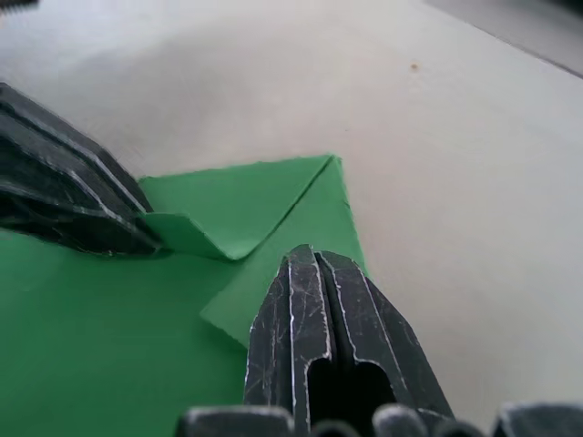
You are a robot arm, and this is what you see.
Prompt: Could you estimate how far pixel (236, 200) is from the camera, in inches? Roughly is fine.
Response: About 5 in

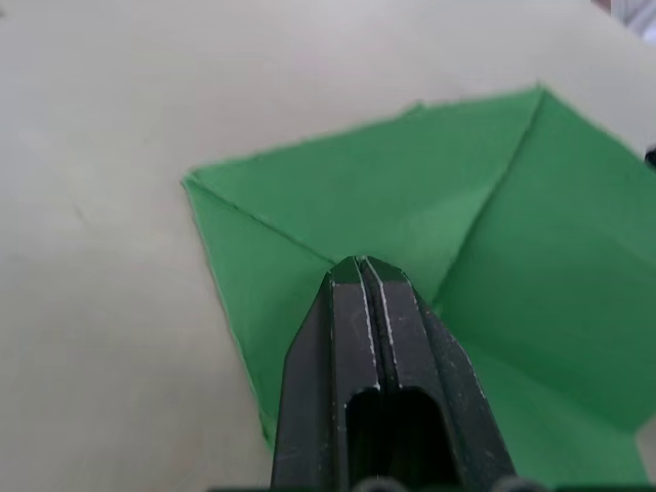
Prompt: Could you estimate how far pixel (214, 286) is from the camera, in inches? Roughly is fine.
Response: About 4 in

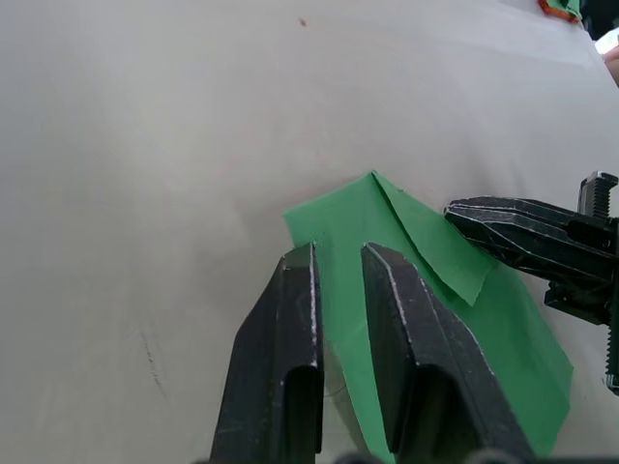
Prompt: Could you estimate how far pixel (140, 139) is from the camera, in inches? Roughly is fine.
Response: About 5 in

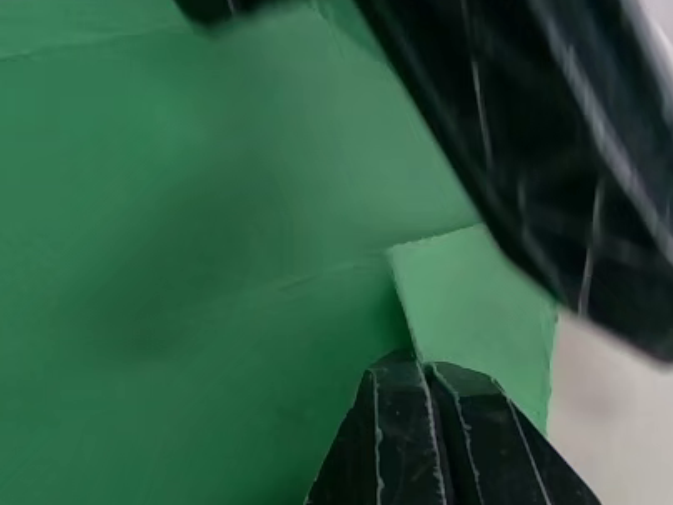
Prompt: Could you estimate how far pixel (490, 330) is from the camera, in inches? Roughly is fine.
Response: About 4 in

